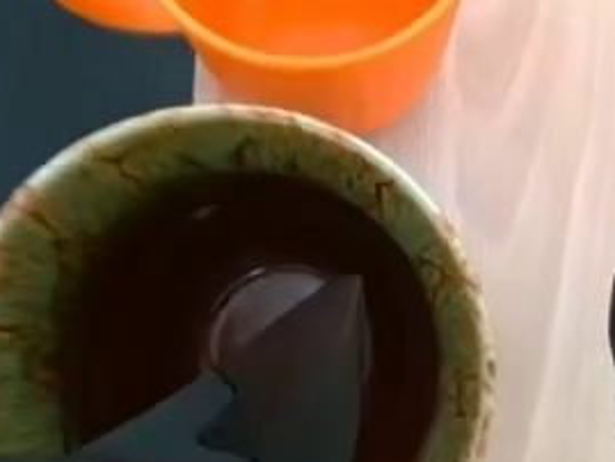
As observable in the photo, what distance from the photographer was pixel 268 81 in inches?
7.59

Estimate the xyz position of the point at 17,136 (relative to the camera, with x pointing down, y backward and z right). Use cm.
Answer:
(-3.9, -31.5, -11.6)

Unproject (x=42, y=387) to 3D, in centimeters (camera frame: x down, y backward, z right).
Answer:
(3.2, -16.6, -5.4)

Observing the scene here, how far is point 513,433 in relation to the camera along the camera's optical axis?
254mm

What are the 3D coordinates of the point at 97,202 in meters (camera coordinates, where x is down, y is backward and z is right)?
(-0.006, -0.162, -0.043)

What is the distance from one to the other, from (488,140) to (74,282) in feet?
0.512

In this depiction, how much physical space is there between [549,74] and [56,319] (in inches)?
7.46

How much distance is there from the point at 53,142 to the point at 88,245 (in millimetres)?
158

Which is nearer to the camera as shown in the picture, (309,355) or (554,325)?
(309,355)

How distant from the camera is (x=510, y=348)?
0.843ft

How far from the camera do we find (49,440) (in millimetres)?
165

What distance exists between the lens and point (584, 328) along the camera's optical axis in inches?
10.04

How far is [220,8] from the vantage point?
25.3 cm

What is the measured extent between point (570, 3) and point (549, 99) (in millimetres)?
39

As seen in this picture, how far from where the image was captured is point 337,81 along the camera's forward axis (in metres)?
0.192

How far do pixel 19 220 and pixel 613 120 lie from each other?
0.674 feet

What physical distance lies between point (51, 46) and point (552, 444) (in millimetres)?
252

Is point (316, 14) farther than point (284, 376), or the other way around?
point (316, 14)

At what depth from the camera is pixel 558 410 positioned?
253 millimetres

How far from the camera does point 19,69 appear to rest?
0.318m
